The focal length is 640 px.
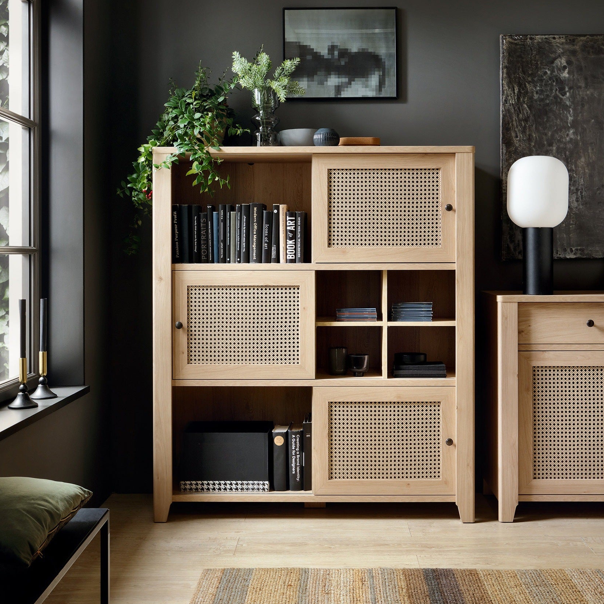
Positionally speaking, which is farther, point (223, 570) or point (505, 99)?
point (505, 99)

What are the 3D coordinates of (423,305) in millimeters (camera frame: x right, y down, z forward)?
(510, 14, 2669)

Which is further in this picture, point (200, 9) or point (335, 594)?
point (200, 9)

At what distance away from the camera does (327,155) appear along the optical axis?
2.59 meters

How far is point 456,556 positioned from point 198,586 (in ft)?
3.00

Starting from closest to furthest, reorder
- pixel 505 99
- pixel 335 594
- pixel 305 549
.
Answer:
pixel 335 594 < pixel 305 549 < pixel 505 99

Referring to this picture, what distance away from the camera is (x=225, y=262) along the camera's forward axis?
2.69 meters

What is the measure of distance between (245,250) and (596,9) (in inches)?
76.9

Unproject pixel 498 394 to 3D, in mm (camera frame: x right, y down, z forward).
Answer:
(799, 377, 2598)

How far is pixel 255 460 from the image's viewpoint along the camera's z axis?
2696 millimetres

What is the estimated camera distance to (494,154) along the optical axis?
2929mm

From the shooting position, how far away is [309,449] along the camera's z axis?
8.86 ft

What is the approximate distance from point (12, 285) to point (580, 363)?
7.28ft

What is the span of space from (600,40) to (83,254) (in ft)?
8.08

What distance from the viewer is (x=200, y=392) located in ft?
9.79

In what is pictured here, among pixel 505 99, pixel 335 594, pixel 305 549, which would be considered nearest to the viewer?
pixel 335 594

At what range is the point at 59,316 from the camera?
8.65ft

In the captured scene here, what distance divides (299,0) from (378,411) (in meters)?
1.89

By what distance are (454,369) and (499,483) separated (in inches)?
22.0

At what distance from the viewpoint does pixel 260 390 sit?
9.79 ft

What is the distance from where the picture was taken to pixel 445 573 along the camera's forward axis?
217 centimetres

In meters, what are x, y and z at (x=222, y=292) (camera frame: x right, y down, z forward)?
(-0.32, -0.04, 2.64)

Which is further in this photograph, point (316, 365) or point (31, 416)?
point (316, 365)
